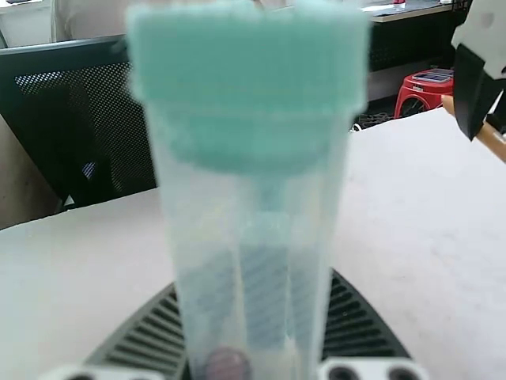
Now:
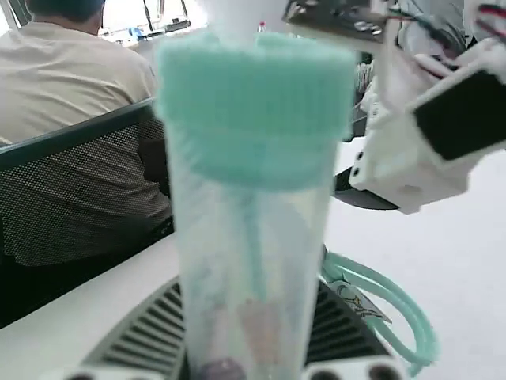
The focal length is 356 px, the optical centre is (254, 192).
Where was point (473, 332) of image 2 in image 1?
out of view
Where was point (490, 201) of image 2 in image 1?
out of view
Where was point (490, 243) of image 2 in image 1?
out of view
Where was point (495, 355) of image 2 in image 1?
out of view
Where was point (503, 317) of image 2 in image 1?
out of view
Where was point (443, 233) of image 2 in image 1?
out of view
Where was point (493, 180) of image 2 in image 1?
out of view
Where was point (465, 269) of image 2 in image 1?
out of view
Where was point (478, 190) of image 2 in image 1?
out of view
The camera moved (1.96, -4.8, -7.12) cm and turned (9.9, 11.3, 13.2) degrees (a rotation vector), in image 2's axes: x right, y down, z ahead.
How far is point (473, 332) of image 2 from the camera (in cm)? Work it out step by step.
Same point in image 1: out of view, so can't triangulate
Estimated depth ≈ 29.3 cm
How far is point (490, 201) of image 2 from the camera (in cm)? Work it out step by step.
Same point in image 1: out of view, so can't triangulate
Estimated depth ≈ 42.5 cm
